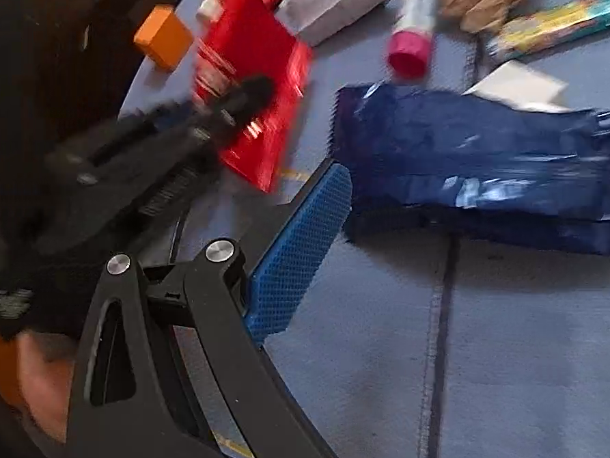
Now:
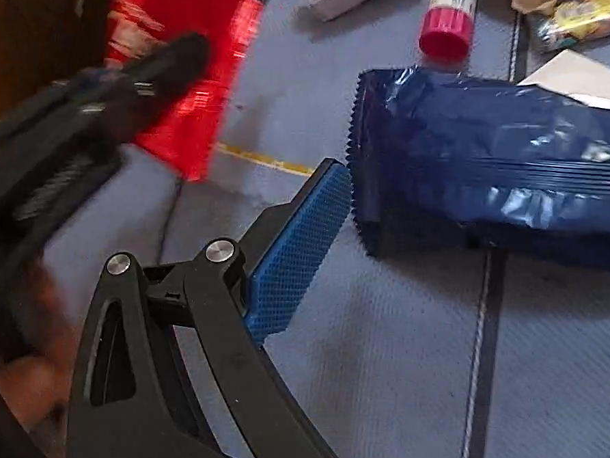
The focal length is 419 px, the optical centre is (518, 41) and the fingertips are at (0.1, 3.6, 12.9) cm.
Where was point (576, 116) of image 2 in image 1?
[508, 118]
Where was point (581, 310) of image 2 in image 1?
[521, 285]
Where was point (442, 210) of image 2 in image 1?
[402, 202]
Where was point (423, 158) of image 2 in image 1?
[386, 158]
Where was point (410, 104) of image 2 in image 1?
[374, 114]
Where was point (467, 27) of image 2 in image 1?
[426, 46]
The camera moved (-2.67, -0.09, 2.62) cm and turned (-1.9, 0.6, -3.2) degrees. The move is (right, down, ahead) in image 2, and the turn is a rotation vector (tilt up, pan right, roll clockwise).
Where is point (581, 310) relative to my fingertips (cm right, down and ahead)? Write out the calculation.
Same point in image 1: (521, 285)
Lens distortion: too large to triangulate
Estimated depth ≈ 12.0 cm
Right of the camera ≈ 2.1 cm
Down from the camera ≈ 9.1 cm
Offset = (right, down, depth) - fingertips = (2.1, 9.1, 12.0) - (0.1, 3.6, 12.9) = (2.0, 5.5, -0.9) cm
Between the fingers? no
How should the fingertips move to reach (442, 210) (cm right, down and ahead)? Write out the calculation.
Same point in image 1: (402, 202)
Lens distortion: too large to triangulate
Estimated depth ≈ 11.1 cm
Right of the camera ≈ -2.2 cm
Down from the camera ≈ 4.8 cm
Offset = (right, down, depth) - fingertips = (-2.2, 4.8, 11.1) - (0.1, 3.6, 12.9) = (-2.3, 1.2, -1.8) cm
Between the fingers? maybe
